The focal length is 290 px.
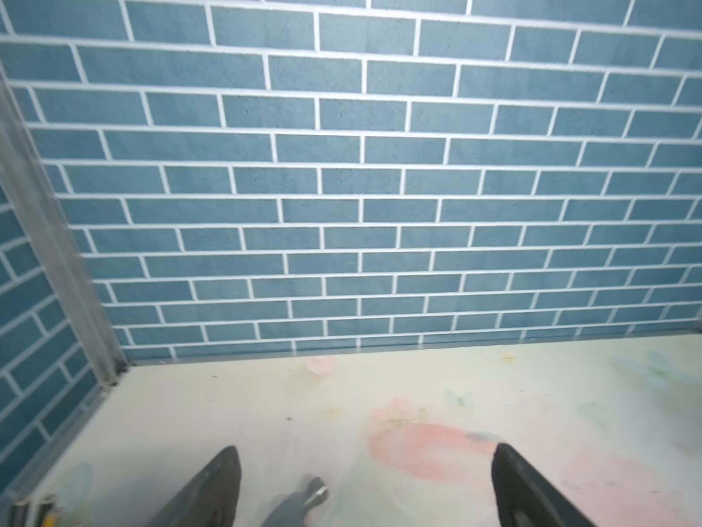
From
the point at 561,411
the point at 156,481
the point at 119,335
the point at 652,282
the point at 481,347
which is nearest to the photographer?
the point at 156,481

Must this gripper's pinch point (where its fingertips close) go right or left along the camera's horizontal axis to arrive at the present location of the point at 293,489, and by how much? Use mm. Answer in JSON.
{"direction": "left", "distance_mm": 67}

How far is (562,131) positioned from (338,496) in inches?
21.51

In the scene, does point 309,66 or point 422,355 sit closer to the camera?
point 309,66

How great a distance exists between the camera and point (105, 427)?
0.39 meters

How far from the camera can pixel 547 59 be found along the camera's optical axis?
393mm

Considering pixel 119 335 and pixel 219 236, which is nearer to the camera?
pixel 219 236

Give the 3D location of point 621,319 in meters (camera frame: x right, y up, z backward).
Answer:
(0.587, -0.113, -0.601)

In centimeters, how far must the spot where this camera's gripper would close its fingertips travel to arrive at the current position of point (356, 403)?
35.0

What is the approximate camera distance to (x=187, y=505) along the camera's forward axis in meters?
0.07

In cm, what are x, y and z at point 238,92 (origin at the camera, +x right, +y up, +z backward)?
(-13.0, 18.4, -36.3)

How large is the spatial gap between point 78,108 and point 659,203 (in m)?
0.86

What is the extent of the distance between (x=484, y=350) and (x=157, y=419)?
517 mm

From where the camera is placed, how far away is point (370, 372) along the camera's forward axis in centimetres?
46.8

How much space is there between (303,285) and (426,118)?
0.29m

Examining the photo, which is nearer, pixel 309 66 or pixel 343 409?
pixel 309 66

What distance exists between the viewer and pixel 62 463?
13.55 inches

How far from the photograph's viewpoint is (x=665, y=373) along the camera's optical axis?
47.0 centimetres

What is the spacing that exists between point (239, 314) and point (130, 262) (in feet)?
0.52

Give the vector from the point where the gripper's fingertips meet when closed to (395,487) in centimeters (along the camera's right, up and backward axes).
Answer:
(4.6, -17.8, -22.2)

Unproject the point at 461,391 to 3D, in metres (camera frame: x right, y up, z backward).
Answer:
(0.170, -0.185, -0.435)

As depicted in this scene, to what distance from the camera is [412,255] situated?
47.8 centimetres

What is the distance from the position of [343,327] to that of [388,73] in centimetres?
35.9

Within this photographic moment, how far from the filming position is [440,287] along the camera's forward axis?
1.676 ft

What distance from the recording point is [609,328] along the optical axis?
1.985ft

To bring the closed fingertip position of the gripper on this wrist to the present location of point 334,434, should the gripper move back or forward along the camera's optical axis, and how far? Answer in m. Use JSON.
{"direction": "forward", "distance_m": 0.280}

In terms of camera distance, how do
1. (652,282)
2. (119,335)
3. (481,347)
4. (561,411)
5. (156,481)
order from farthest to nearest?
(652,282) > (481,347) > (119,335) > (561,411) > (156,481)
